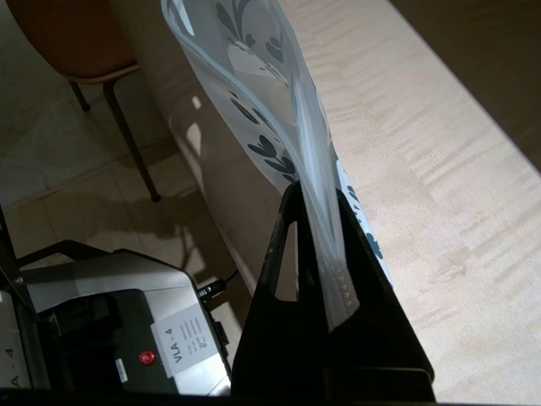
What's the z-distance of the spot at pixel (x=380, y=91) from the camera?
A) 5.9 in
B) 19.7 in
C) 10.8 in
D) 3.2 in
C
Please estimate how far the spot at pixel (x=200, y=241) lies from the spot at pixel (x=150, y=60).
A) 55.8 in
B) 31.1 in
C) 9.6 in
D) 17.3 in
B
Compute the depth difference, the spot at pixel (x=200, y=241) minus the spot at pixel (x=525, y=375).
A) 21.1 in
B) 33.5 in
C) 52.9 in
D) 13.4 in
B
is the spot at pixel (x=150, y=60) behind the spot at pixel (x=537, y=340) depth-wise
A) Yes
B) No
A
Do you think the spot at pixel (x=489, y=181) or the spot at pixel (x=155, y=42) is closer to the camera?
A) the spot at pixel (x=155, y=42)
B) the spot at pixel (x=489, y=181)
B
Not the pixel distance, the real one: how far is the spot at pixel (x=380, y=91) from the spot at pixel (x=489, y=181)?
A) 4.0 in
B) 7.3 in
A
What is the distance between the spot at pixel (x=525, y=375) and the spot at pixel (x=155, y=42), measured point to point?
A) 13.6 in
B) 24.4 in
A
